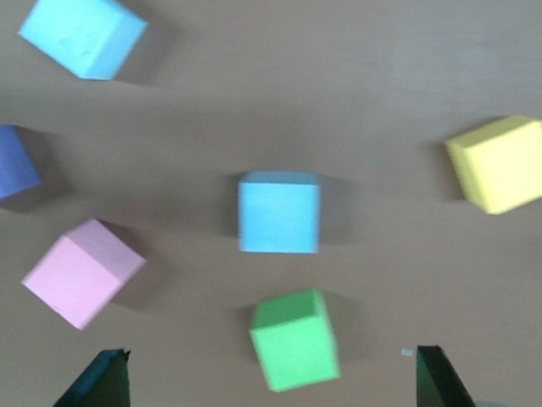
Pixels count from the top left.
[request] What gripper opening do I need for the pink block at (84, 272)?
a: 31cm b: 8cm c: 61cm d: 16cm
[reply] b
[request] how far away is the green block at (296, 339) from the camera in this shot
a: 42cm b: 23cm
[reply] a
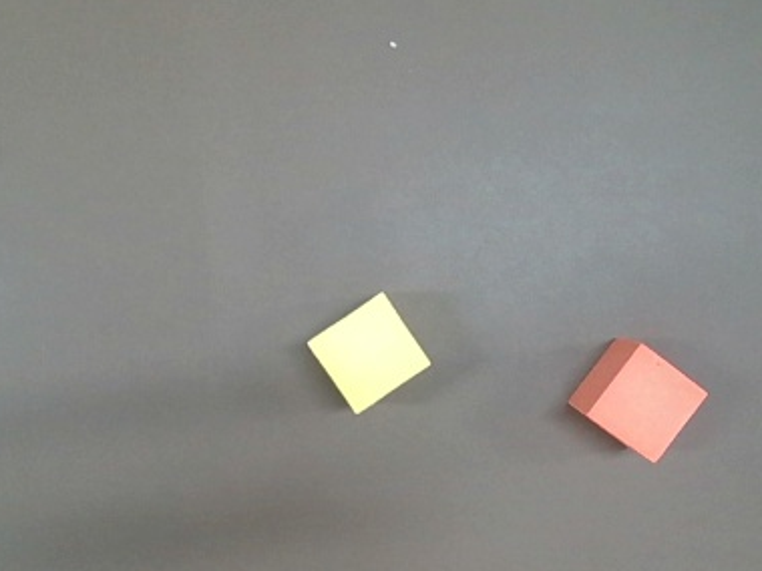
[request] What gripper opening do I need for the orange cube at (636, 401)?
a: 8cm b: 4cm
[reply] a
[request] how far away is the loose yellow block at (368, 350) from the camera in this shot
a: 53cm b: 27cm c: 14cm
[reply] a
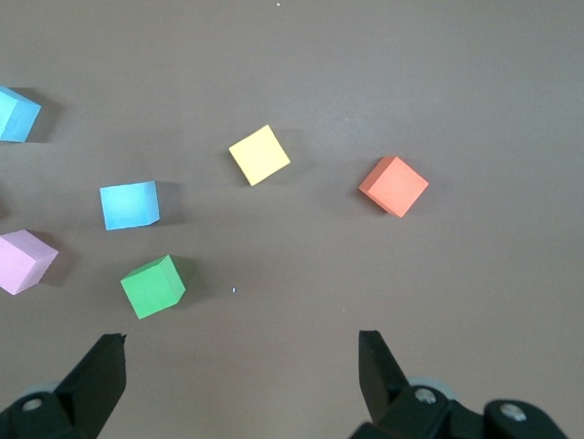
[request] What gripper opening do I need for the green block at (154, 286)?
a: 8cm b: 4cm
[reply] a
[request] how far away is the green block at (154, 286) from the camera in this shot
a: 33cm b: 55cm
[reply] b
